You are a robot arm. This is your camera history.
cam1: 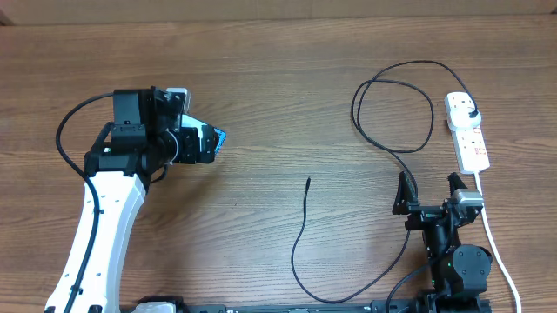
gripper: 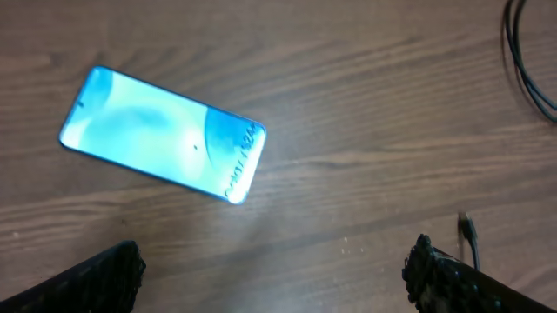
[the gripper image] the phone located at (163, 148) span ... 15.8cm.
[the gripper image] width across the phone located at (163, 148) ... 7.2cm.
